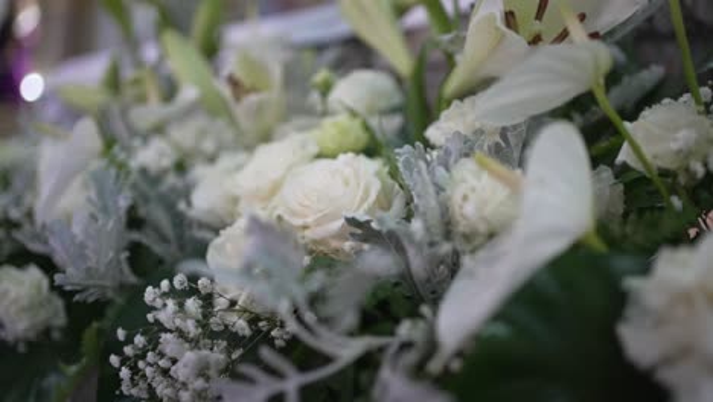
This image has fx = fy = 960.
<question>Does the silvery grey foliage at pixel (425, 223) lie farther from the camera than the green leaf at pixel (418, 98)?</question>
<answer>no</answer>
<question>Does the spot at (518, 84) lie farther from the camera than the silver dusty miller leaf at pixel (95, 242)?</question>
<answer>no</answer>
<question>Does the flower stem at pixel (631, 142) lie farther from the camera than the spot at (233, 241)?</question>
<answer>no</answer>
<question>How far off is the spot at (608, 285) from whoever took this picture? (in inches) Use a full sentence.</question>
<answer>The camera is separated from the spot at (608, 285) by 16.9 inches.</answer>
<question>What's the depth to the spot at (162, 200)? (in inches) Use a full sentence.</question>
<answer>The spot at (162, 200) lies at roughly 29.9 inches from the camera.</answer>
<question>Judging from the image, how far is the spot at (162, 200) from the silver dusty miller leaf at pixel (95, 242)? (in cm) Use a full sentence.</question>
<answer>Measured in 3D, the distance from the spot at (162, 200) to the silver dusty miller leaf at pixel (95, 242) is 13.0 centimetres.</answer>
